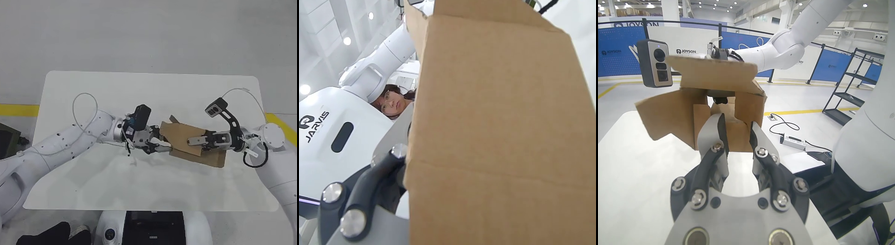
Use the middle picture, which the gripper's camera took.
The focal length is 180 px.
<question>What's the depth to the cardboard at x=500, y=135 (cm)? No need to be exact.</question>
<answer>7 cm</answer>
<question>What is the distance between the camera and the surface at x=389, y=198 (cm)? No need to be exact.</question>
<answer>7 cm</answer>
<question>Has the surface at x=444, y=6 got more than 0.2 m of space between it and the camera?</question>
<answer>no</answer>
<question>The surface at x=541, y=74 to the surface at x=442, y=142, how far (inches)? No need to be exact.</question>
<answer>2 in</answer>
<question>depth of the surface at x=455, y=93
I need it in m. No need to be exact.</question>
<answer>0.07 m</answer>
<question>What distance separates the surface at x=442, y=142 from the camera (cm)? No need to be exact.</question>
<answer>6 cm</answer>
